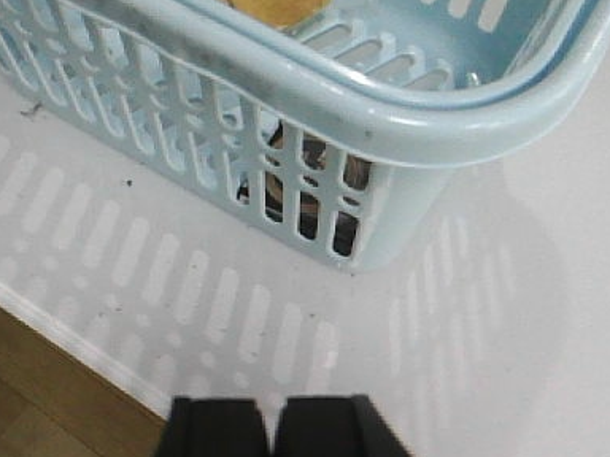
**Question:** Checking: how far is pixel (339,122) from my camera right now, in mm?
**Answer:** Approximately 238 millimeters.

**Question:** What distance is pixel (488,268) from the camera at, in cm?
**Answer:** It's roughly 42.3 centimeters from the lens.

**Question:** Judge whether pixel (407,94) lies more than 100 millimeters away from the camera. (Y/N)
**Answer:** Y

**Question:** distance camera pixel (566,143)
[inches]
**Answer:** Depth: 18.2 inches.

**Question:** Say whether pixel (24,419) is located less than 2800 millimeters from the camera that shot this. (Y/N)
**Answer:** Y

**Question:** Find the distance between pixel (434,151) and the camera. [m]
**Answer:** 0.238 meters.

